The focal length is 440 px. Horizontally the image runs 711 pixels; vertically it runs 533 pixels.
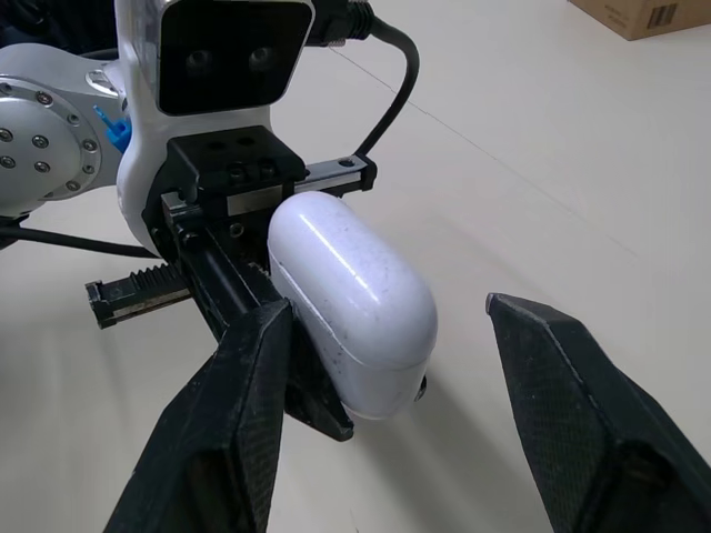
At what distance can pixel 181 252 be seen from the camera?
13.2cm

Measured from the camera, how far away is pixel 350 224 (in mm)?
93

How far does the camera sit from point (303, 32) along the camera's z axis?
0.132m

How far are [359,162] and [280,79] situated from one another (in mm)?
45

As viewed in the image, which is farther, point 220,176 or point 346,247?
point 220,176

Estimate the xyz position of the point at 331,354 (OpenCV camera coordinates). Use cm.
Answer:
(-0.5, 1.7, 8.8)

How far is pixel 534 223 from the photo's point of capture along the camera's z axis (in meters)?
0.299

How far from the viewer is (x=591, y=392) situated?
63mm

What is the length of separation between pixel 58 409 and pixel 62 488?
0.161 ft

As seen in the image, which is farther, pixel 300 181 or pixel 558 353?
pixel 300 181

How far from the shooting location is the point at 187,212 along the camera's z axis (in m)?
0.128

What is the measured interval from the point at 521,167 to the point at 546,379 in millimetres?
302

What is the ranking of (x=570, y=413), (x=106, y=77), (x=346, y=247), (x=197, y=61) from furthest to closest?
(x=106, y=77), (x=197, y=61), (x=346, y=247), (x=570, y=413)

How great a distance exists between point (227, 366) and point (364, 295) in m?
0.027

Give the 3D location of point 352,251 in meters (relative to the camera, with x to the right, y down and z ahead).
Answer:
(-0.001, -0.003, 0.086)

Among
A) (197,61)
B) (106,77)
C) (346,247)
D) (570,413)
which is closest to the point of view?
(570,413)

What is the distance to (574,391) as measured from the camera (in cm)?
6.5

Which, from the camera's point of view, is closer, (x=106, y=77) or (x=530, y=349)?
(x=530, y=349)

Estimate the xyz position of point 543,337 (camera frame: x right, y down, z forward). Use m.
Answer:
(0.033, 0.012, 0.076)

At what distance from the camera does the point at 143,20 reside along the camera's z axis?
11.1 cm

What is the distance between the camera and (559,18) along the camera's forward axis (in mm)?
511

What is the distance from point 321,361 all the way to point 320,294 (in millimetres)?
17
